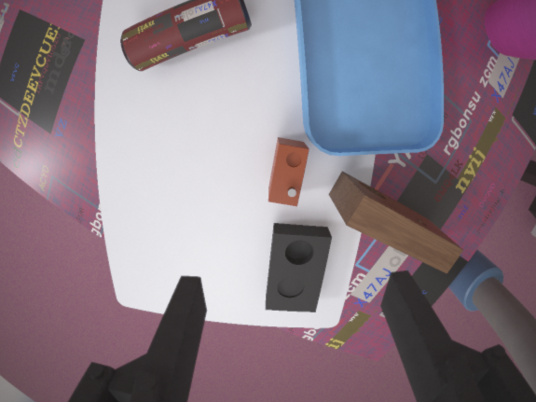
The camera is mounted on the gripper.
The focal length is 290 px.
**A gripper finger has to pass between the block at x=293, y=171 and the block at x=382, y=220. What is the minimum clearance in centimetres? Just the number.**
4.2

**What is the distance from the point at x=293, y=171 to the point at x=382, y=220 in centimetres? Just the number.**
10.0

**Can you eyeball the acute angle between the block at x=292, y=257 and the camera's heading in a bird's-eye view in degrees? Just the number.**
4

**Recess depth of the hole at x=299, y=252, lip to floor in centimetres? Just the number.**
1.4

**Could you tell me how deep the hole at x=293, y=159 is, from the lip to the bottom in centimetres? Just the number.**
0.4

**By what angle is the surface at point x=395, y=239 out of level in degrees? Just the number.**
0

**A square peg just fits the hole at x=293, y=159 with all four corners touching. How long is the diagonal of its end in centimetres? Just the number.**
1.5

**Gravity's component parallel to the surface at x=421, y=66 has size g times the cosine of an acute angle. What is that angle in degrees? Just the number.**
90

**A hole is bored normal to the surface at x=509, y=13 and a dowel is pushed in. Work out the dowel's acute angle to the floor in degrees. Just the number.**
4

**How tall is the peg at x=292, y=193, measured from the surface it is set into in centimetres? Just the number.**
0.8

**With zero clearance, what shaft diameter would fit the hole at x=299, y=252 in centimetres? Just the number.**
3.4

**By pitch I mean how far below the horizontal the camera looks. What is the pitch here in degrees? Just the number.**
70

